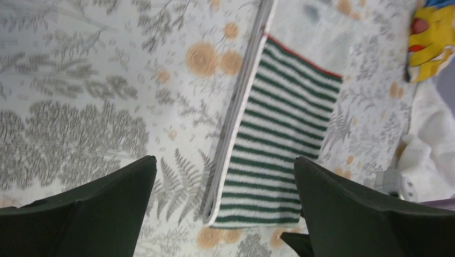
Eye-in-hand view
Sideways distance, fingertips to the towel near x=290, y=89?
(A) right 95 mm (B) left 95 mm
A
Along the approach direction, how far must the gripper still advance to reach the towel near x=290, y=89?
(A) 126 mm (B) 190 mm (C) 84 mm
B
